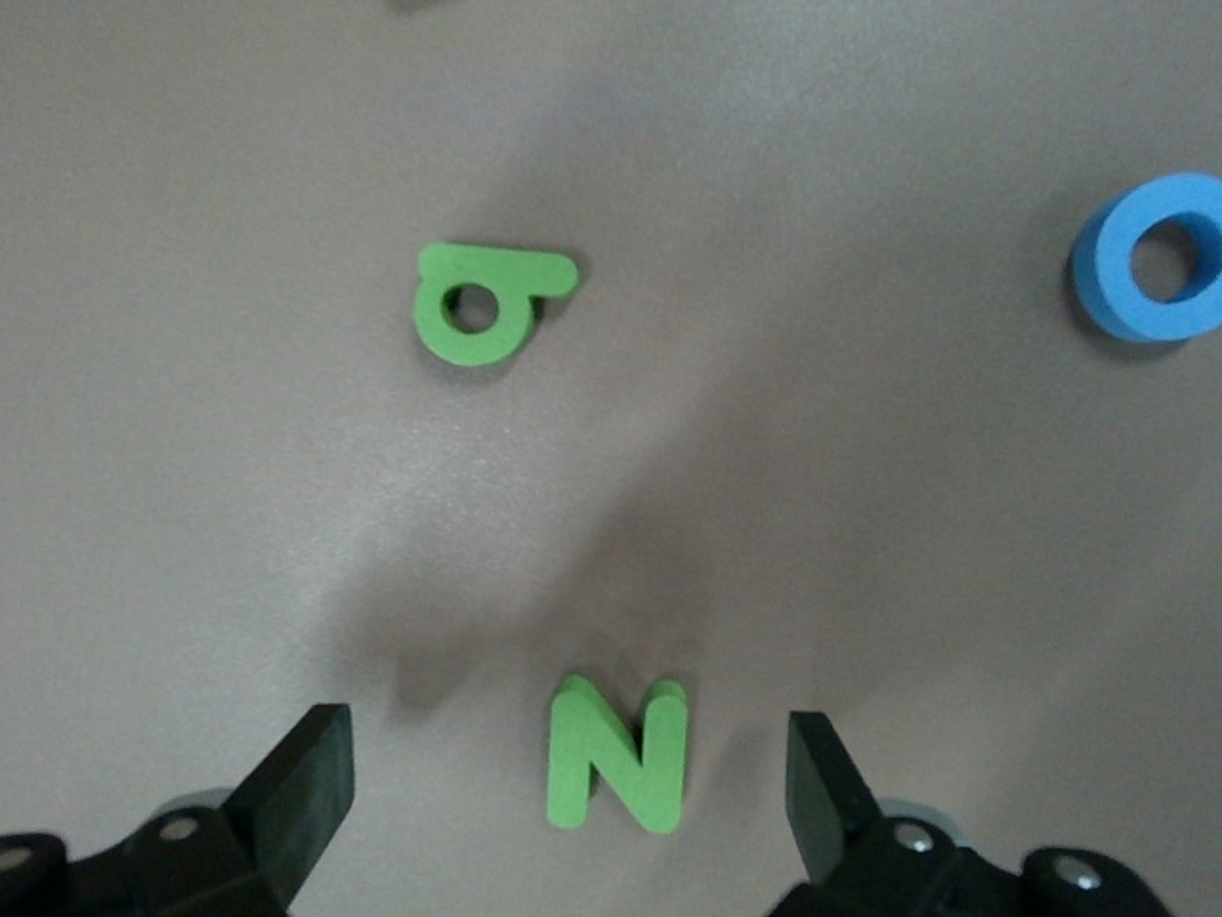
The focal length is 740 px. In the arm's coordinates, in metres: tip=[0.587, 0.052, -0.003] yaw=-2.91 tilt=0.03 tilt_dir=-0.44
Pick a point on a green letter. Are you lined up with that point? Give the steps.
Green letter: pixel (592, 736)
Going straight down, the gripper lands at: (570, 746)
Error right in the picture: about 0.006 m
Error up in the picture: about 0.004 m
Picture right, in the arm's axes = (cos(yaw), sin(yaw)) = (cos(-2.91), sin(-2.91)) = (-0.973, -0.230)
Picture up, in the arm's axes = (-sin(yaw), cos(yaw)) = (0.230, -0.973)
Move = error right * picture right + error up * picture up = 0.006 * (-0.973, -0.230) + 0.004 * (0.230, -0.973) = (-0.005, -0.005) m
Target = tip + move = (0.587, 0.052) + (-0.005, -0.005) = (0.582, 0.047) m
Length of the move = sqrt((-0.005)^2 + (-0.005)^2) = 0.007 m
Lined up (within 0.02 m)? 0.007 < 0.02, so yes
